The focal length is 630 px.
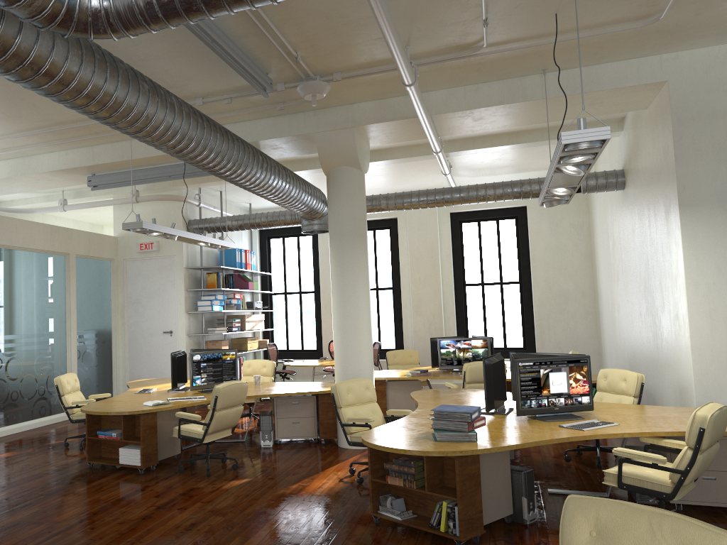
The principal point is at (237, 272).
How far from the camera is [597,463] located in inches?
266

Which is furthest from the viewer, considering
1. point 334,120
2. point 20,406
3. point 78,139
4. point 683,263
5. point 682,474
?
point 20,406

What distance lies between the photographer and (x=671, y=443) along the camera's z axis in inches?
194

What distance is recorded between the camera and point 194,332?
12.8m

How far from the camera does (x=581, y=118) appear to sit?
445 centimetres

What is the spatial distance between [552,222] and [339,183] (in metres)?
7.28

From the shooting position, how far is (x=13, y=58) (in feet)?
12.6

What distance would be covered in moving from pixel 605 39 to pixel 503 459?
4373 millimetres

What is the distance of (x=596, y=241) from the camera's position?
40.8 feet

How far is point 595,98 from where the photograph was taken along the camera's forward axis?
7.27m

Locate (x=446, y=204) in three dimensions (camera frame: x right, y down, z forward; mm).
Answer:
(3433, -1124, 10332)

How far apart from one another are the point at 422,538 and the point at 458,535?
0.35 metres

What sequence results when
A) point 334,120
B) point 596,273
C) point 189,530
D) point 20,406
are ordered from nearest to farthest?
point 189,530 → point 334,120 → point 20,406 → point 596,273

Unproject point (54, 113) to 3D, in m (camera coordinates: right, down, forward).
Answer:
(-2.36, -2.04, 8.11)

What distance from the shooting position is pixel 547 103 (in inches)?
280

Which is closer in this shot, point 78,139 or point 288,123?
point 288,123

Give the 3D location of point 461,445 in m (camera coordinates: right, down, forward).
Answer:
(1.68, 1.30, 4.72)

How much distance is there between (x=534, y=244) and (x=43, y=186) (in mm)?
10086

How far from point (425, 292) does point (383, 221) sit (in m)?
2.02

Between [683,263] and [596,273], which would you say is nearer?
[683,263]

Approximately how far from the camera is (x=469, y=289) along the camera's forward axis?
21.0 meters

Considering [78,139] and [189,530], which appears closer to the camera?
[189,530]

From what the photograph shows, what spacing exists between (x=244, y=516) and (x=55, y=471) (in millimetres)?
2930
